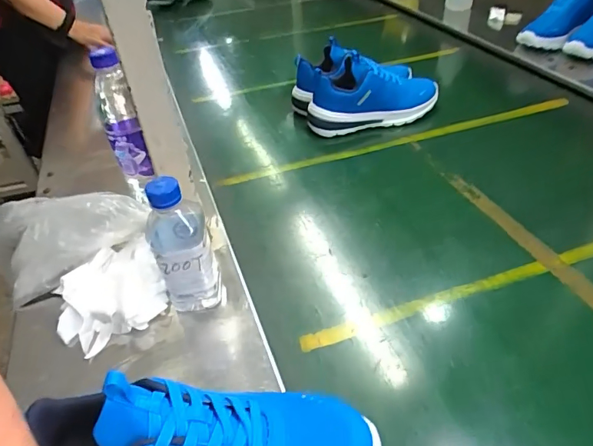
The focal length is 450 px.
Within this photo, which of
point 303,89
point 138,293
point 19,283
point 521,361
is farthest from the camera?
point 303,89

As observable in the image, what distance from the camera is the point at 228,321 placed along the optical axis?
501mm

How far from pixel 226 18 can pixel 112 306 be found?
1204 mm

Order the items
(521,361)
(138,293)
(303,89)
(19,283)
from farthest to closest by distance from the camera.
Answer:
(303,89)
(19,283)
(138,293)
(521,361)

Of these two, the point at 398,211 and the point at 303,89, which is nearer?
the point at 398,211

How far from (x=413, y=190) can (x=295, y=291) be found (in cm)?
24.5

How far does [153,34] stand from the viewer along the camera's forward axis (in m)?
0.42

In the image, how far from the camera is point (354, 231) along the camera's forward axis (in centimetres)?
62.7

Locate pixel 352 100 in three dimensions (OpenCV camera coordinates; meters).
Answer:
(0.101, -0.223, 0.813)

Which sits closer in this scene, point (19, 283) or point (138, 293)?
point (138, 293)

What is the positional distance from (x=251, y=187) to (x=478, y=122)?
0.44 metres

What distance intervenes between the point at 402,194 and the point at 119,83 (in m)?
0.41

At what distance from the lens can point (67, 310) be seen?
498 mm

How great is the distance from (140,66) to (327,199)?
1.123ft

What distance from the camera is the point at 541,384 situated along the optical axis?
439 millimetres

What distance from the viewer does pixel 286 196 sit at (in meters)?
0.69

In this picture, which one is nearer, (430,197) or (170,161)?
(170,161)

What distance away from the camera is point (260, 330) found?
0.49m

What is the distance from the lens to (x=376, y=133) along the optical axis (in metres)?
0.84

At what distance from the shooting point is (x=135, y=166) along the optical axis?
1.964ft

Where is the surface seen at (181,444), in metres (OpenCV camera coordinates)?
(-0.077, 0.147, 0.298)

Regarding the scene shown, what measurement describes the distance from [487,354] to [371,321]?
12.6 centimetres

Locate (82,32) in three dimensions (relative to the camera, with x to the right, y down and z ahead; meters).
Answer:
(-0.556, -0.494, 1.160)
